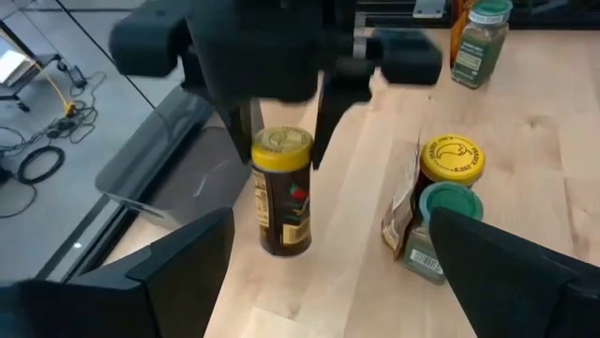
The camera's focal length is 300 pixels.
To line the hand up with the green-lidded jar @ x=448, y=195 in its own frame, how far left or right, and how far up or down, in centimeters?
9.9 centimeters right / 3.9 centimeters down

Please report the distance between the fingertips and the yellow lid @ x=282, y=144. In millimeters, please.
120 millimeters

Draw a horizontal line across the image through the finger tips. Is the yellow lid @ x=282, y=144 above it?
yes

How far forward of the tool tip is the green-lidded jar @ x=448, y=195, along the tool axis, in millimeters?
111 millimeters

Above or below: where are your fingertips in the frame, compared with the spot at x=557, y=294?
above

